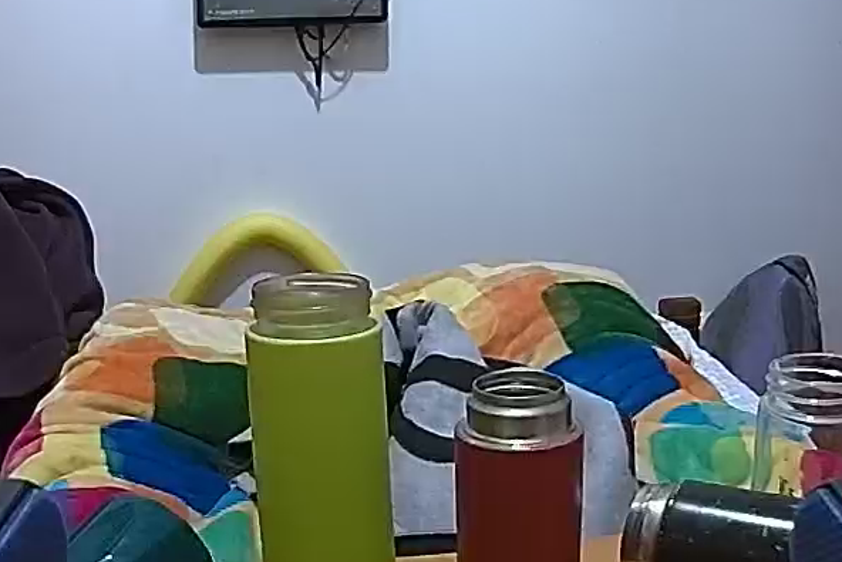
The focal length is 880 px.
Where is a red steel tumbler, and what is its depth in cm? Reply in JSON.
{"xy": [514, 438], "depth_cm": 38.4}
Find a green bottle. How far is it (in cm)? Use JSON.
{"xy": [316, 342], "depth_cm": 36.0}
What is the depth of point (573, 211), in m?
2.01
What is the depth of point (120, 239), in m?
1.85
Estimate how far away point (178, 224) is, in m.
1.87
